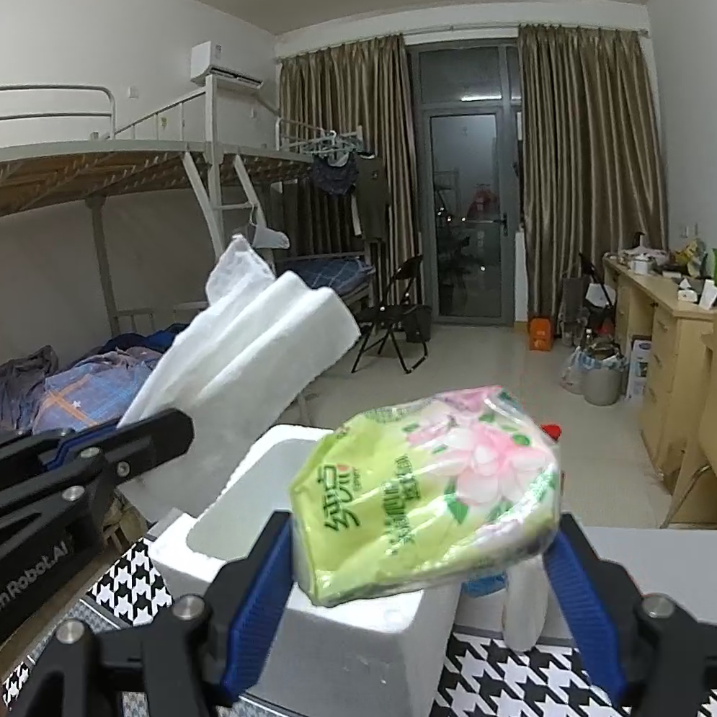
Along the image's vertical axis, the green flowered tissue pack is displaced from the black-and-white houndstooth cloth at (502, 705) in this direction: up.
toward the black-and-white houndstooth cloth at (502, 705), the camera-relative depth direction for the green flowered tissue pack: farther
